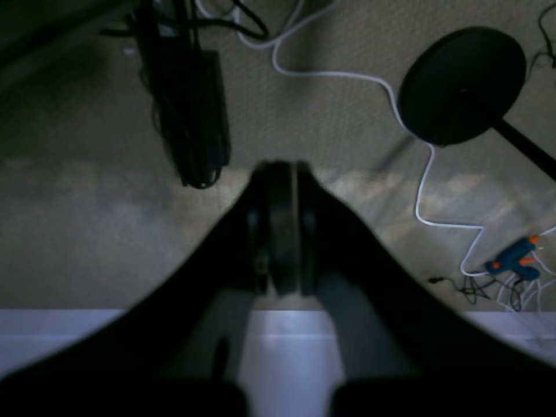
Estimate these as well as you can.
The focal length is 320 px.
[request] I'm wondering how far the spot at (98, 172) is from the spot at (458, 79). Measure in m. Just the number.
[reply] 0.543
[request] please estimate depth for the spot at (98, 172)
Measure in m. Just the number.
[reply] 0.511
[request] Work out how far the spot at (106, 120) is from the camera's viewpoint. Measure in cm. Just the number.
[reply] 45.1
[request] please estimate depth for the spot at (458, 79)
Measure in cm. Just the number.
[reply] 40.7
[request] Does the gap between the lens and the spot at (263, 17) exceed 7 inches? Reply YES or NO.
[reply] YES.
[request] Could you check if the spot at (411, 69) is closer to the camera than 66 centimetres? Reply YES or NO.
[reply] YES.
